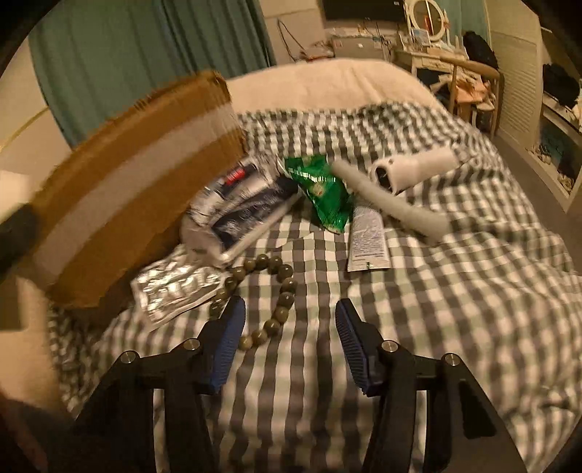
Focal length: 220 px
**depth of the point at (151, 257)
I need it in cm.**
19.6 cm

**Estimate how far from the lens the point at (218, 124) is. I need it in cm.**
19.9 cm

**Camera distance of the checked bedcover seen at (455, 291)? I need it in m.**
0.121 m

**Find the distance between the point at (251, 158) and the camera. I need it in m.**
0.224 m

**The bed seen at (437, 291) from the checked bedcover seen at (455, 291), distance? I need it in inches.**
0.6 in

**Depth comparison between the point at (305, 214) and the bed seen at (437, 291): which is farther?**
the point at (305, 214)

